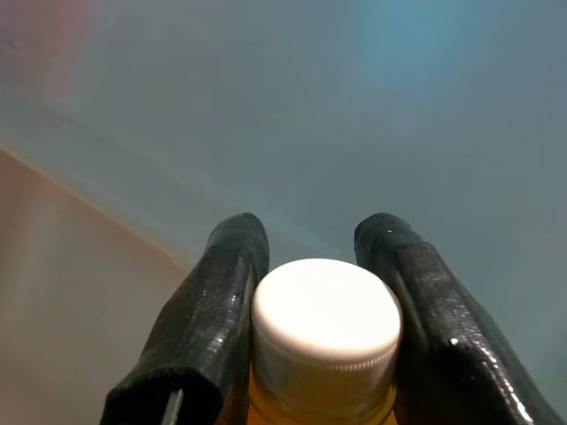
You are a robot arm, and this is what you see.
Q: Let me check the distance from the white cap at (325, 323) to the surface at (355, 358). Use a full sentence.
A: The estimated distance from the surface at (355, 358) to the white cap at (325, 323) is 7 mm.
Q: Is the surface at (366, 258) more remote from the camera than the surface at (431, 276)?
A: yes
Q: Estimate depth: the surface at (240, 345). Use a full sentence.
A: Along the camera's viewing axis, the surface at (240, 345) is 60 mm out.
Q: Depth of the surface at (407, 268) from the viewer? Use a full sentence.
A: Looking through the camera, the surface at (407, 268) is about 69 mm away.
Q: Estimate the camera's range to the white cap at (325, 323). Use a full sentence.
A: The white cap at (325, 323) is at a depth of 62 mm.
